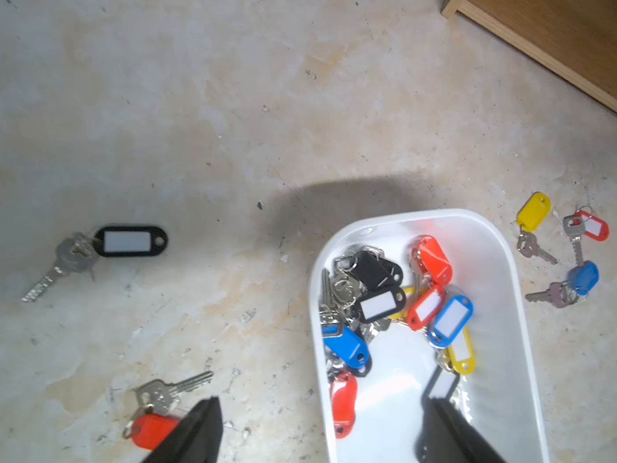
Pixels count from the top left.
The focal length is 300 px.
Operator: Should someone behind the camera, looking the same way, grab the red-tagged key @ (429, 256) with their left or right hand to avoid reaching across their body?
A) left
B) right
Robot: B
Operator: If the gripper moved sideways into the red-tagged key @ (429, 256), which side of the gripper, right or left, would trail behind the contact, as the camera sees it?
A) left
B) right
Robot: A
